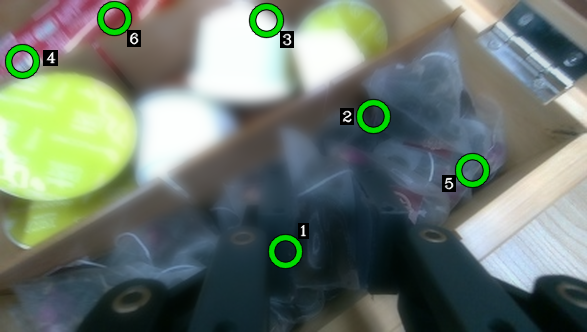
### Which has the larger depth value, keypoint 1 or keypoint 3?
keypoint 3

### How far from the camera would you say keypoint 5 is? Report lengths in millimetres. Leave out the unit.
124

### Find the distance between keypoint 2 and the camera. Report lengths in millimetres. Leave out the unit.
127

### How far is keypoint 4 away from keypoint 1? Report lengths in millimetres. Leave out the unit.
160

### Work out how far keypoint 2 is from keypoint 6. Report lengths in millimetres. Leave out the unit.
130

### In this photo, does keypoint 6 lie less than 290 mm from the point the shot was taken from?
yes

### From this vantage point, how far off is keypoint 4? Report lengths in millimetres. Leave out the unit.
142

